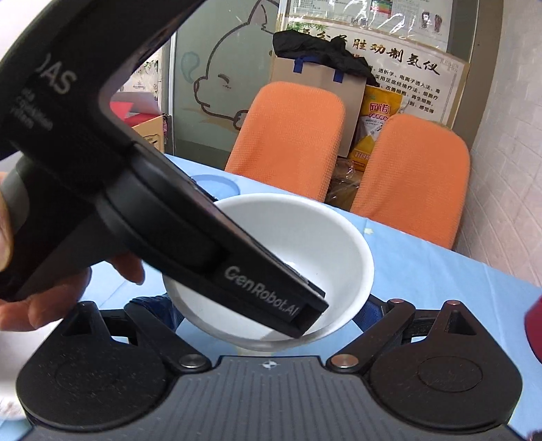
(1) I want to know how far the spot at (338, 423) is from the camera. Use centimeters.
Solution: 3.6cm.
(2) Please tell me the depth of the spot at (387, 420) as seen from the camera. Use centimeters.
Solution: The spot at (387, 420) sits about 3.4cm away.
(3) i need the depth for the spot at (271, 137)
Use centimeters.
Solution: Approximately 85.1cm.
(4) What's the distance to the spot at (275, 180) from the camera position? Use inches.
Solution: Close to 34.8in.
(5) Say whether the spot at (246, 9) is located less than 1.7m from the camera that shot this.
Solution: Yes.
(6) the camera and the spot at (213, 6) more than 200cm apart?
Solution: No.
